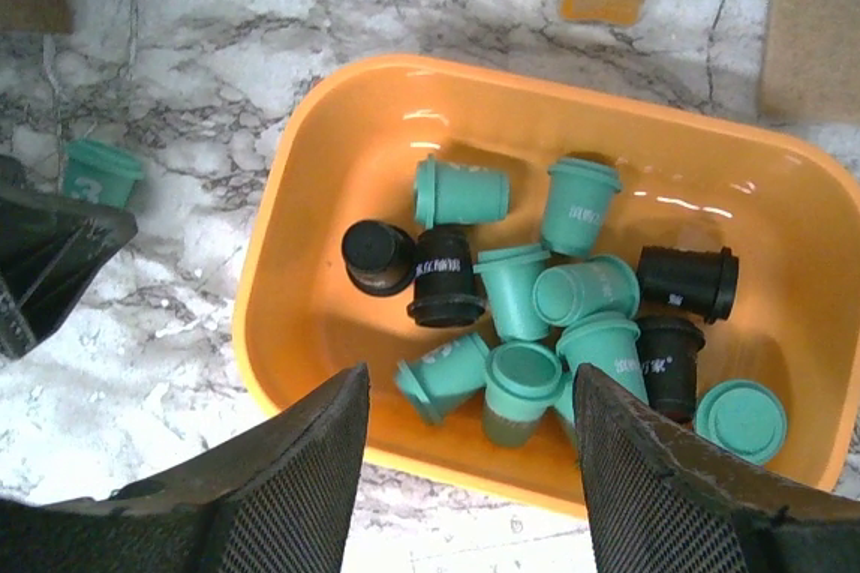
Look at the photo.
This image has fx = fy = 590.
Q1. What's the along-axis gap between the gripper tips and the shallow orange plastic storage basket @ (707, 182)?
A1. 140 mm or so.

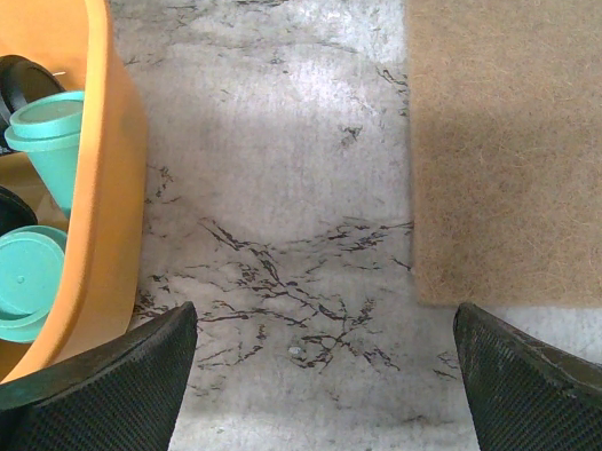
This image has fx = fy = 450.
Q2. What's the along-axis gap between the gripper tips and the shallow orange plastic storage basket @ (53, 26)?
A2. 100 mm or so.

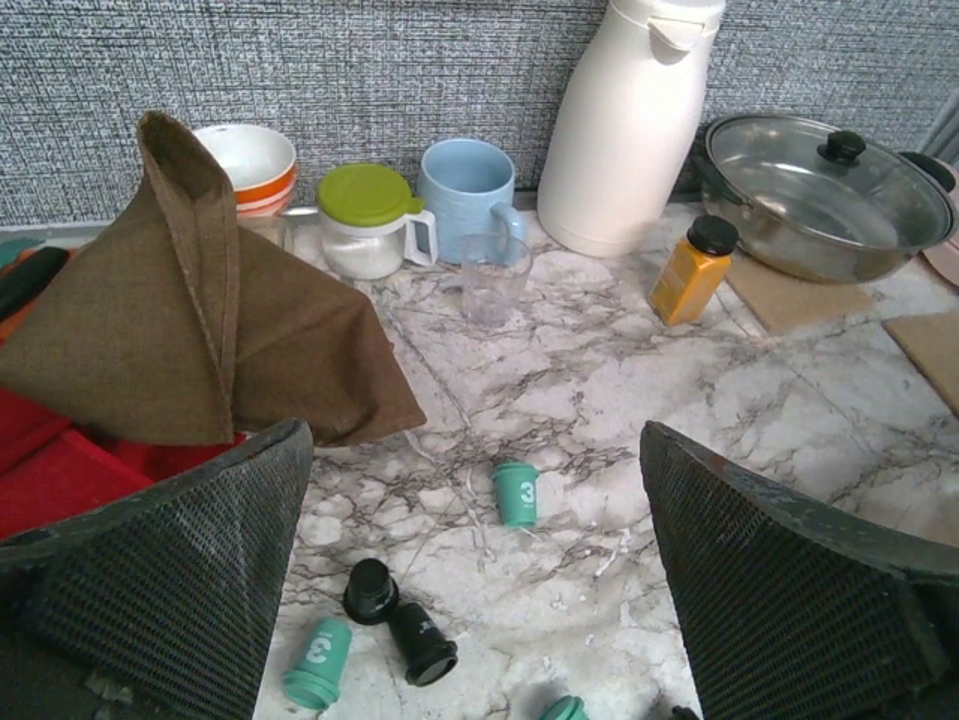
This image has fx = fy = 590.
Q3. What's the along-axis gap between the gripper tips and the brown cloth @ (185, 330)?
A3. 206 mm or so.

